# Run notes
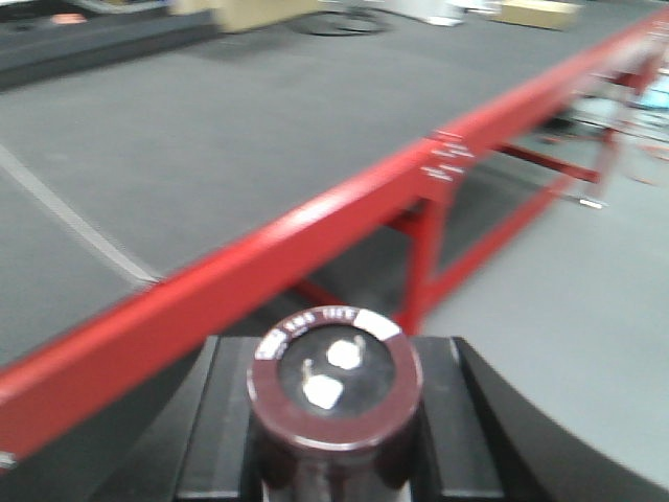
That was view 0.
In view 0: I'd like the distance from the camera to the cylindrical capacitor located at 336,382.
0.092 m

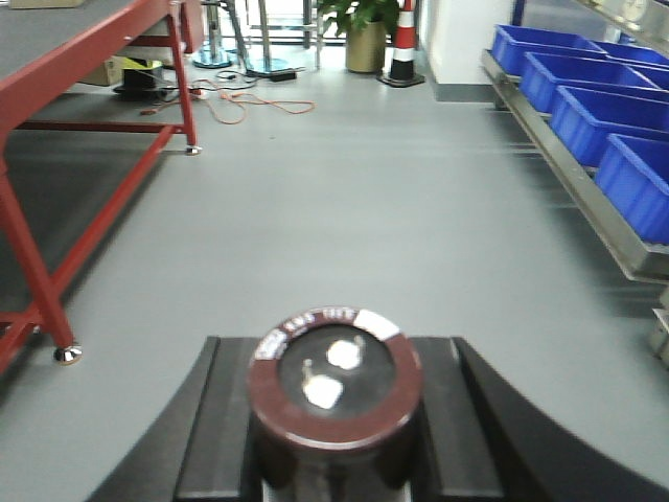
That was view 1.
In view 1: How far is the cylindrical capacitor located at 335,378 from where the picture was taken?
0.095 m

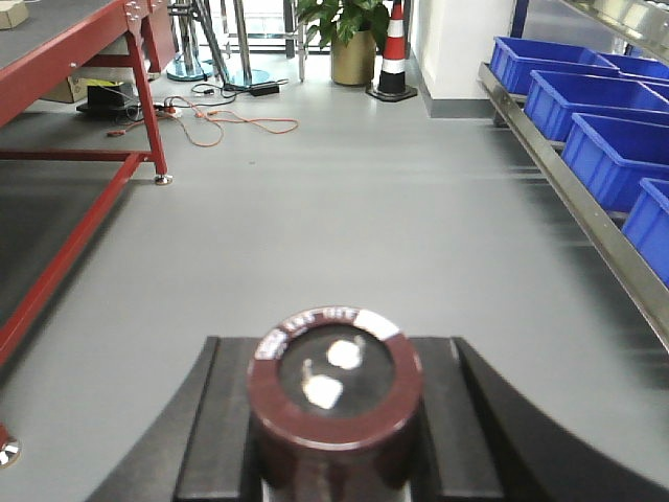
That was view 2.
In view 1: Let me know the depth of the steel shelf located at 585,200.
1.527 m

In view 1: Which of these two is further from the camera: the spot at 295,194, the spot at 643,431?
the spot at 295,194

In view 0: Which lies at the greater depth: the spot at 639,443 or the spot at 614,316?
the spot at 614,316

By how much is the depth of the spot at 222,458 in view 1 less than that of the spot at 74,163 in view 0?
0.723 m

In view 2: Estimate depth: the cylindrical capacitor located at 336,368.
0.095 m

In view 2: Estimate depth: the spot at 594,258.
1.855 m

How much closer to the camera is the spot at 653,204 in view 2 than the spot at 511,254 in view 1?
0.693 m

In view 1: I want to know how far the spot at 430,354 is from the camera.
0.117 m

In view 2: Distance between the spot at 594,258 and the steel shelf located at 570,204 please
0.378 m

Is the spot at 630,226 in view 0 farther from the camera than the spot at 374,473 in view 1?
yes

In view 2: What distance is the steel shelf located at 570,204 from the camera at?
1.592 m

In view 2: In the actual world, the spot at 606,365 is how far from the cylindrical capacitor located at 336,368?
1.591 m

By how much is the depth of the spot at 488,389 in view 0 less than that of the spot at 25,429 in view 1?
1.269 m

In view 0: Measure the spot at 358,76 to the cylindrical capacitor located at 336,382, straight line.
1.103 m

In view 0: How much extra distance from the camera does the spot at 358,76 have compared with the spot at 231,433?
1.046 m

